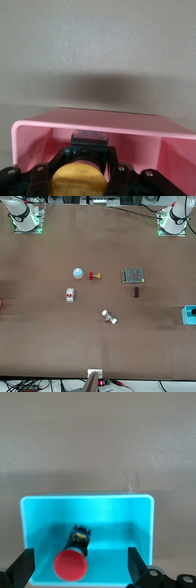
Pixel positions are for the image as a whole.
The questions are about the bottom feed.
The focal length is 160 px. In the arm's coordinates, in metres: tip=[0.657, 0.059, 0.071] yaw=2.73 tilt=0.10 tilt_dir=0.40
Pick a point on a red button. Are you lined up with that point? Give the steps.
Red button: at (71, 561)
Where the gripper would land: (89, 522)
Gap right in the picture ≈ -0.015 m
Gap up in the picture ≈ -0.021 m
Picture right, in the arm's axes = (cos(yaw), sin(yaw)) = (cos(2.73), sin(2.73)) = (-0.916, 0.400)
Picture up, in the arm's axes = (-sin(yaw), cos(yaw)) = (-0.400, -0.916)
Move = gap right × picture right + gap up × picture up = -0.015 × (-0.916, 0.400) + (-0.021) × (-0.400, -0.916) = (0.022, 0.013) m
Goal = tip + move = (0.657, 0.059) + (0.022, 0.013) = (0.679, 0.072) m
Distance to move = √(0.022² + 0.013²) = 0.026 m
Lined up (within 0.02 m)? 0.026 ≥ 0.02, so no
